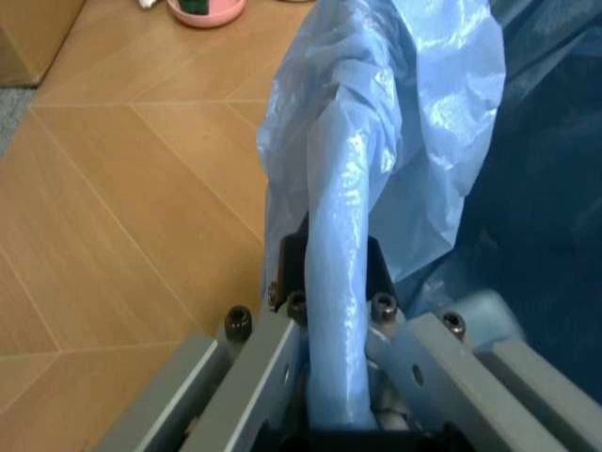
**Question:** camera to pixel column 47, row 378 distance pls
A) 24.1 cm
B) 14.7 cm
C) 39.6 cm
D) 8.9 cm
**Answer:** C) 39.6 cm

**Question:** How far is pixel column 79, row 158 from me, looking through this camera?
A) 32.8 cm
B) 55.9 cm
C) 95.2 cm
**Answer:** B) 55.9 cm

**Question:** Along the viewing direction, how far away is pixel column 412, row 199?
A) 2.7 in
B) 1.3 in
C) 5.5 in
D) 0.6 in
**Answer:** C) 5.5 in

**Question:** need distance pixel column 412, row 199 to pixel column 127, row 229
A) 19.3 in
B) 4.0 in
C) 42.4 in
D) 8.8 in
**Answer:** A) 19.3 in

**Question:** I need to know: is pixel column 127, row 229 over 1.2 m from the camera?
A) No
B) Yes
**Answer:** A) No

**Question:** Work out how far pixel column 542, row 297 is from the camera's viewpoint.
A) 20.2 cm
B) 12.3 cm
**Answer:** A) 20.2 cm

